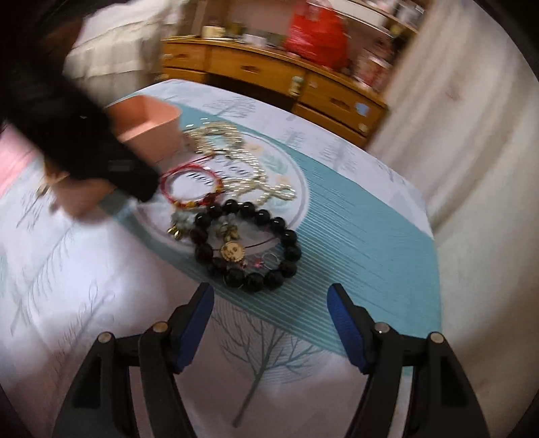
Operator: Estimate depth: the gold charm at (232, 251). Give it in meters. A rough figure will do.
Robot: It's about 0.16 m away.
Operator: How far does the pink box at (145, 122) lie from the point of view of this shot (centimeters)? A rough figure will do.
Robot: Looks like 24 cm.
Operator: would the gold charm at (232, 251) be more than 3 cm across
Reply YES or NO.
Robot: NO
